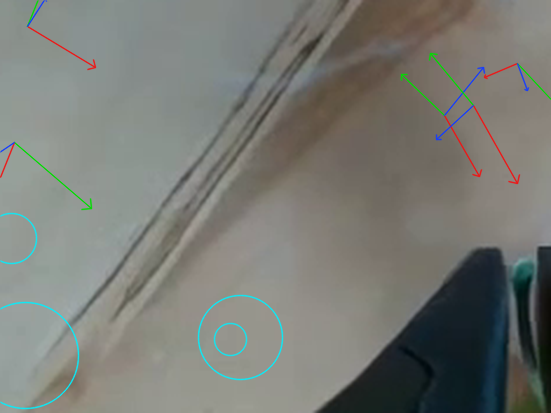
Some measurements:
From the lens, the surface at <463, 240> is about 0.115 m away.
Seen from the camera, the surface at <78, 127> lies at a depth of 0.117 m.
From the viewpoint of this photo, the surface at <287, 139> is 0.114 m away.
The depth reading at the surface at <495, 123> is 0.109 m.
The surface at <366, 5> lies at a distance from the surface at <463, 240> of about 0.038 m.
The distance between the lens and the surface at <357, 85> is 0.110 m.
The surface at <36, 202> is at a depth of 0.121 m.
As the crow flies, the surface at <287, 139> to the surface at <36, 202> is 0.037 m.
